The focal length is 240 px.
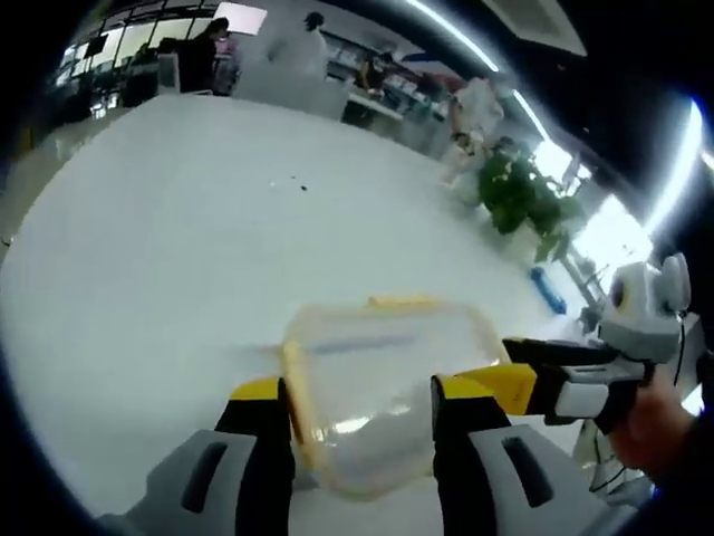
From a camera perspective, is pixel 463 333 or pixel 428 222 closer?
pixel 463 333

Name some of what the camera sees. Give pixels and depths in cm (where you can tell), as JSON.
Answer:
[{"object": "clear plastic food container", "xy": [374, 374]}, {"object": "white table", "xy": [190, 235], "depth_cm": 19.2}]

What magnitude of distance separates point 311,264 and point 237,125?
43.7 cm

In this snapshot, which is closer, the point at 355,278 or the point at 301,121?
the point at 355,278

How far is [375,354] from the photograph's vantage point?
0.19 metres

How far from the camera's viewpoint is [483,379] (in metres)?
0.12

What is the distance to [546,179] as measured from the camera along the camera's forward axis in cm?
47.8

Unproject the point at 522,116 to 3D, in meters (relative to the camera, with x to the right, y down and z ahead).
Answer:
(3.284, -3.139, 3.300)

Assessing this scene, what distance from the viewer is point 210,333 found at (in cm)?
14.8

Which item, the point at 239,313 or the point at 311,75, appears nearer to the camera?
the point at 239,313

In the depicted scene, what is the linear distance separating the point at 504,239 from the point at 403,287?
454 mm

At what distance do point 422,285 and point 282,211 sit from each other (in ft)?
0.67

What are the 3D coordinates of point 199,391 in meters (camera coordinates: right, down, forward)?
(-0.112, 0.083, 0.115)

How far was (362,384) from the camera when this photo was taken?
16.6 centimetres

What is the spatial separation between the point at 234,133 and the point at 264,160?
143 millimetres

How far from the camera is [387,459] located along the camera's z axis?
0.13 metres

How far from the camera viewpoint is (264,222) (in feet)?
0.83

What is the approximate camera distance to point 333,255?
0.27 m
